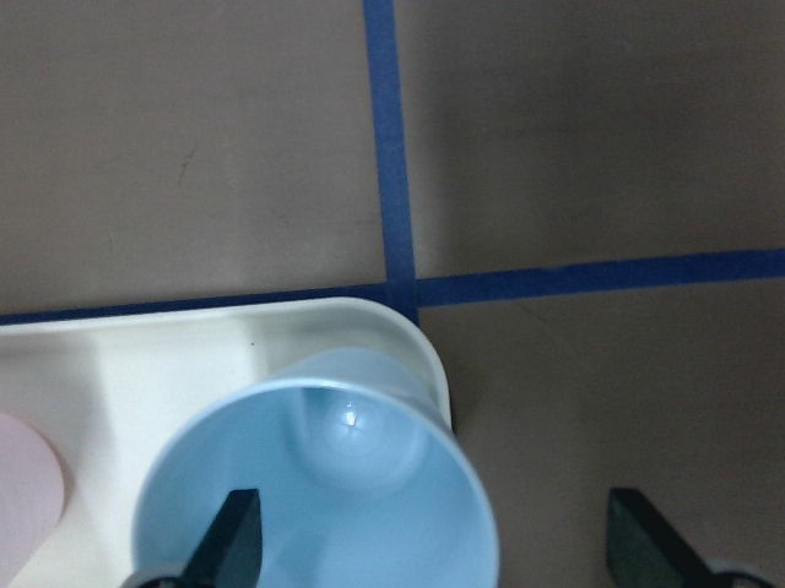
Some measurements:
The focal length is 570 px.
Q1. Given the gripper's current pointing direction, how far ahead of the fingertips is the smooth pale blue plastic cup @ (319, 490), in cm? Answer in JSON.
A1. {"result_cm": 3}

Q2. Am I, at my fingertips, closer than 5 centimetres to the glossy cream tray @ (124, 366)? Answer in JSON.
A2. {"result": false}

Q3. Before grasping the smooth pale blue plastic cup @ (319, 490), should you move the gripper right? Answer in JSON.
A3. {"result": false}

